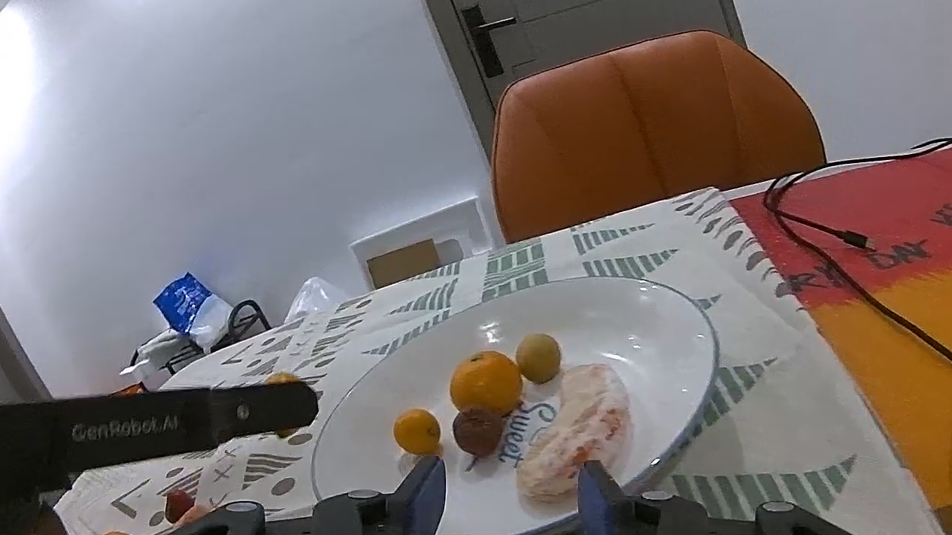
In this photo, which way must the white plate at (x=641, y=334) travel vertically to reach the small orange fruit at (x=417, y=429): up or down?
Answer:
Down
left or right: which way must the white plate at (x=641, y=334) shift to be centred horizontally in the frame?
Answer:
Left
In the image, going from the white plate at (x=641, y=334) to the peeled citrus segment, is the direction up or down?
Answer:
Down
